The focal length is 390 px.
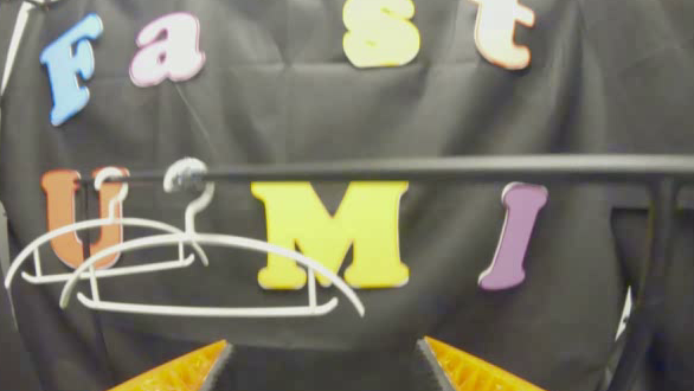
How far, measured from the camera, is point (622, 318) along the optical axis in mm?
869

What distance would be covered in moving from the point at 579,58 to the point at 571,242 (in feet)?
1.982

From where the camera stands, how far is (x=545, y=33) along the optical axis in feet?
2.941

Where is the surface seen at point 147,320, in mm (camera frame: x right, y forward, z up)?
(-497, 808, -357)

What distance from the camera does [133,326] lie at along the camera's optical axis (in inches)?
31.68

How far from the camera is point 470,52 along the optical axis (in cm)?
87.6

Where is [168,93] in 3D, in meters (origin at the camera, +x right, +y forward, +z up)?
(-0.431, 0.820, 0.286)

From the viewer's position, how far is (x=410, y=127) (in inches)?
34.23

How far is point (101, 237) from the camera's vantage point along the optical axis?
80.9cm

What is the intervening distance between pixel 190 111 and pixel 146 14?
37.4 cm

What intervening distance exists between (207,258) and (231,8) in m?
0.718

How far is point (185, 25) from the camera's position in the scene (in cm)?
81.9

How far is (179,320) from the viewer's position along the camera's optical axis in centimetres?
81.5

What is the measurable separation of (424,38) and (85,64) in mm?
898

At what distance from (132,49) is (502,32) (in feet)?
3.252

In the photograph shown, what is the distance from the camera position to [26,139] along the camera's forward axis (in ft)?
2.514

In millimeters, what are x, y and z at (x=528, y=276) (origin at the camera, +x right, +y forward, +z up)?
(470, 875, -233)

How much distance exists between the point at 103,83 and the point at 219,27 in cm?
34.9
